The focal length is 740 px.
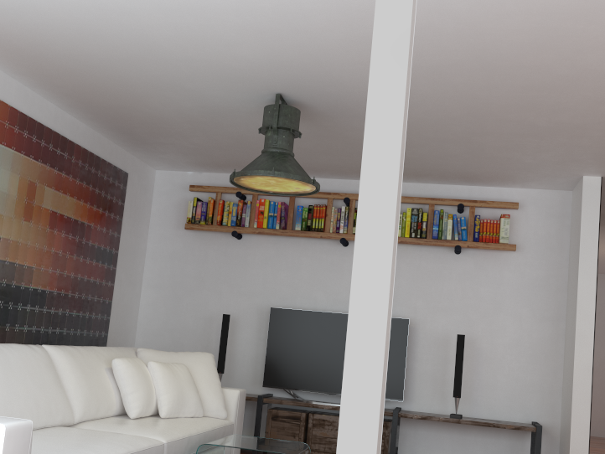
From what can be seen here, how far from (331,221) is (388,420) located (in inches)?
71.0

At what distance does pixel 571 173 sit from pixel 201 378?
3.28m

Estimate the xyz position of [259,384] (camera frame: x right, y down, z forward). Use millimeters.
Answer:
(-389, 1419, 6672)

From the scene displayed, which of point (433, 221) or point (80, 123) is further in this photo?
point (433, 221)

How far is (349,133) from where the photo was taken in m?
5.40

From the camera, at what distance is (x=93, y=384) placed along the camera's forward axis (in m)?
4.40

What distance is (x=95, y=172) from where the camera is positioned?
6.03m

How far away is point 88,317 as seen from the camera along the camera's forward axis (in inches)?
238

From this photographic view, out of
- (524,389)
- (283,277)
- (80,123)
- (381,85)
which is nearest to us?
(381,85)

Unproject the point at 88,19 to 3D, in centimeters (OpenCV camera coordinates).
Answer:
(-109, -106, 386)

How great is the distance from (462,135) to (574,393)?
7.23ft

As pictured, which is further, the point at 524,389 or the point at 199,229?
the point at 199,229

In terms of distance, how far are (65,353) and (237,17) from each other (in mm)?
2155

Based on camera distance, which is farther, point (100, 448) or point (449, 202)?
point (449, 202)

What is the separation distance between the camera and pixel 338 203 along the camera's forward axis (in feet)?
22.4

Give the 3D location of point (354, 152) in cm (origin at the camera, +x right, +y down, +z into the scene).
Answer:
(41, -59, 587)

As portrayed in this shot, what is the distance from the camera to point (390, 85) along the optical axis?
5.60 feet

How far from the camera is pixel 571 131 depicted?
4.84 meters

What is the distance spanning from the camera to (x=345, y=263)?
6710 mm

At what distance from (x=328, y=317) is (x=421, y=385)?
3.28ft

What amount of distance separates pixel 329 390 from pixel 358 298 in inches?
192

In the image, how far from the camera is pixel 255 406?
6644 millimetres

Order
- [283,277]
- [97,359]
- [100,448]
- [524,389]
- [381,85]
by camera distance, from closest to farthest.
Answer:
[381,85]
[100,448]
[97,359]
[524,389]
[283,277]
